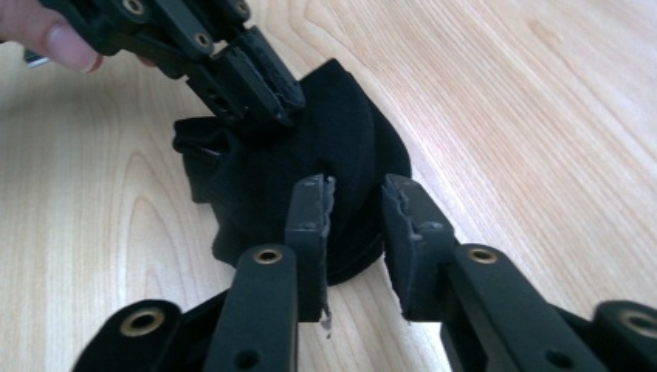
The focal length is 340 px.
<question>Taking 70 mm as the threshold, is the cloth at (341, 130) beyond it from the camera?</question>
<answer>yes</answer>
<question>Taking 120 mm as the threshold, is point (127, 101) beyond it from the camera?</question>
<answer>yes</answer>
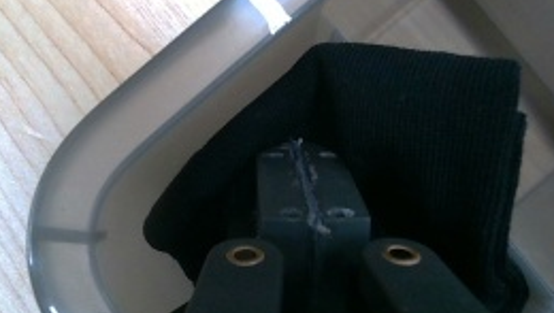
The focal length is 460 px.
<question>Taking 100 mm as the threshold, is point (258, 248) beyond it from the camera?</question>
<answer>no</answer>
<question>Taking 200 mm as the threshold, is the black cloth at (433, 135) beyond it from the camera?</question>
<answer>no</answer>
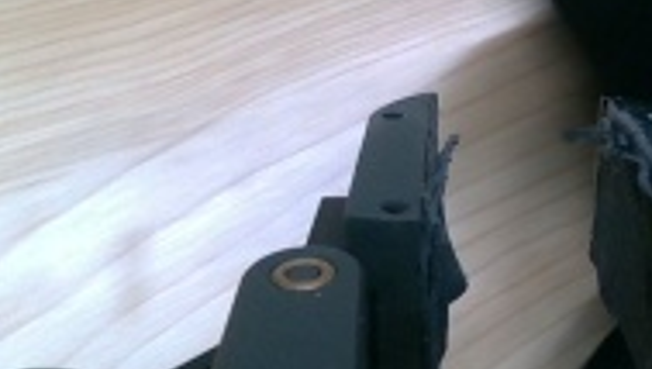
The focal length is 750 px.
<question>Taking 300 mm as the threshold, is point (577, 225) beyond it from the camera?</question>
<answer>no</answer>
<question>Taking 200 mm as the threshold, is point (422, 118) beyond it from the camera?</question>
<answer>no</answer>
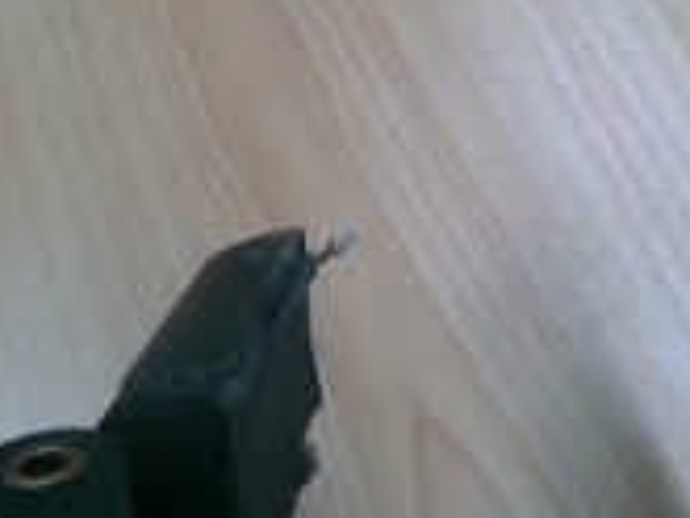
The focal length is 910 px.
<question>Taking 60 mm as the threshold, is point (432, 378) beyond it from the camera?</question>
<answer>yes</answer>
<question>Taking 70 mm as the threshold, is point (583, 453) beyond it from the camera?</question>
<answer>yes</answer>
